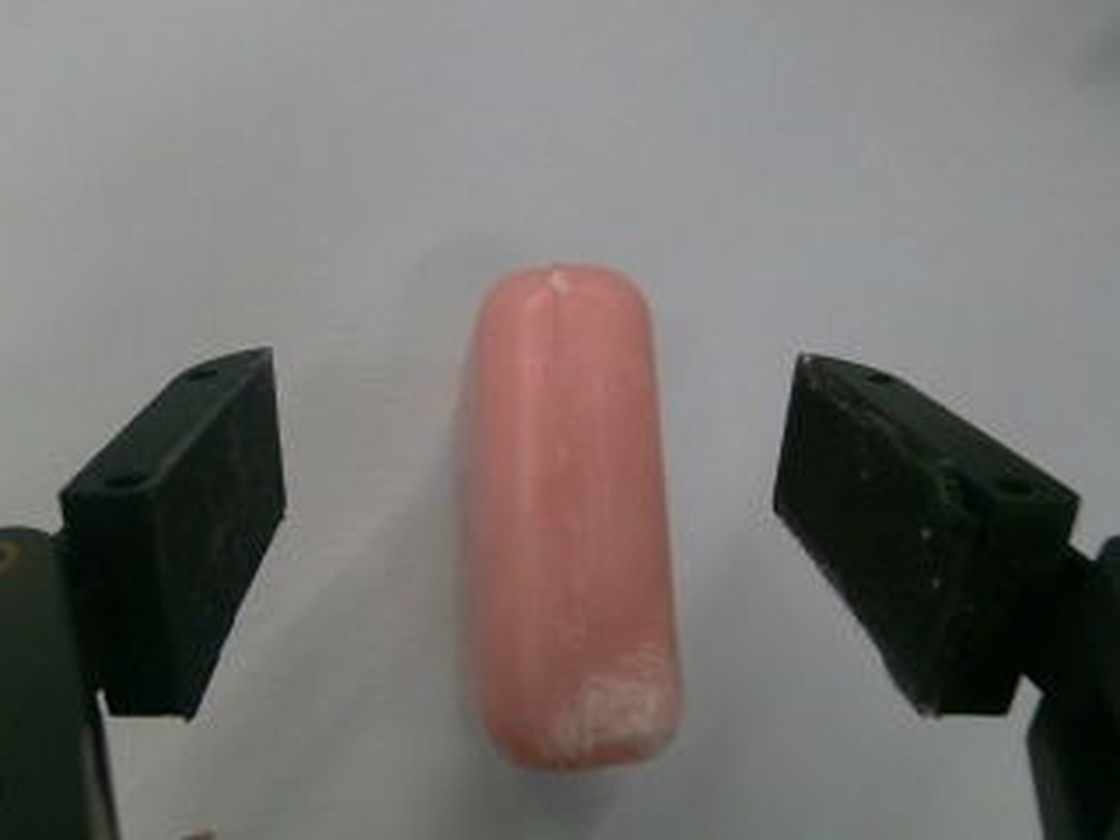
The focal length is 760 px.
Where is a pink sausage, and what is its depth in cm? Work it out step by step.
Location: (568, 526)
Opposite edges: (546, 267), (582, 766)
Span in pixels = √((582 − 546)² + (766 − 267)²) = 500 px
Actual span ≈ 7.5 cm
Depth = focal length × actual span ÷ span in pixels = 760 × 7.5 ÷ 500 = 11.4 cm
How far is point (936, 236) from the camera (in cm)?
19.0
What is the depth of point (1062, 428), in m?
0.179
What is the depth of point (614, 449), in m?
0.114
